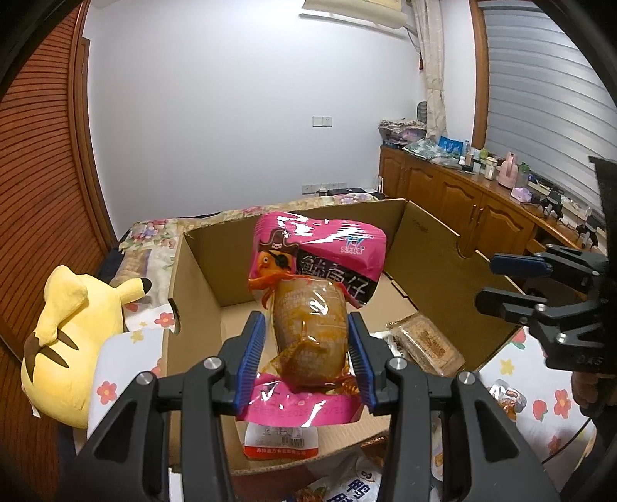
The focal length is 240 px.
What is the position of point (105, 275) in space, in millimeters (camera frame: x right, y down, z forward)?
(-746, 68, 639)

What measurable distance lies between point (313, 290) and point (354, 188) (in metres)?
2.06

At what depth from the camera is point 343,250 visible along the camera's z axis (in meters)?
0.12

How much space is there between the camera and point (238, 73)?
122.5cm

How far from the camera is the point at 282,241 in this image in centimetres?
12.2

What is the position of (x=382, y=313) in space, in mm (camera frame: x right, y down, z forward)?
(96, 71, 284)

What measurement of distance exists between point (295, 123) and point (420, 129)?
3.222 ft

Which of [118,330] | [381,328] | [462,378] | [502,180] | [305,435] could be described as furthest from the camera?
[502,180]

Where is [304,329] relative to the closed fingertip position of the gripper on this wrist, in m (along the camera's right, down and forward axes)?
(-0.001, -0.004, -0.035)

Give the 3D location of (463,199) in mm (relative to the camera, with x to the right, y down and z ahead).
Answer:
(927, -338, 1156)

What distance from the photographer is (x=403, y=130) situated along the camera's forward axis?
1.54 metres

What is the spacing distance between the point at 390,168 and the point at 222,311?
74.56 inches

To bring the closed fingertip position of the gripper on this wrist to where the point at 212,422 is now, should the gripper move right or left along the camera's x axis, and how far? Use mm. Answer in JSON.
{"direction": "left", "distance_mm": 25}

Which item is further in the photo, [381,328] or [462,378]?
[381,328]

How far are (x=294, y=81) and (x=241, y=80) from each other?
38.0cm

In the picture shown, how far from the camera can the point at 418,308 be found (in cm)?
28.5

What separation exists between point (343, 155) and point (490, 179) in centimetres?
117.2

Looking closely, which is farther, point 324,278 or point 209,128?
point 209,128

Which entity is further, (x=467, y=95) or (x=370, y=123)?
(x=370, y=123)

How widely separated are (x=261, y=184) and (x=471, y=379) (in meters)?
1.86

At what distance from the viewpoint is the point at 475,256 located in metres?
0.20

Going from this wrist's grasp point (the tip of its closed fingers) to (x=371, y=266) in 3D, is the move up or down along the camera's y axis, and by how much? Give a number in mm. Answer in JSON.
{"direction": "up", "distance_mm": 30}

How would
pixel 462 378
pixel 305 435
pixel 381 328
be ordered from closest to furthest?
pixel 462 378 < pixel 305 435 < pixel 381 328

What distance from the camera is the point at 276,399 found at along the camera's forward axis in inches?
3.23

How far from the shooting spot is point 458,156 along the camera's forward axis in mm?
1328

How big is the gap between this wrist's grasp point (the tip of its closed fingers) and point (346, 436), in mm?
136

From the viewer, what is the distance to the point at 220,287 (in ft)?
0.89
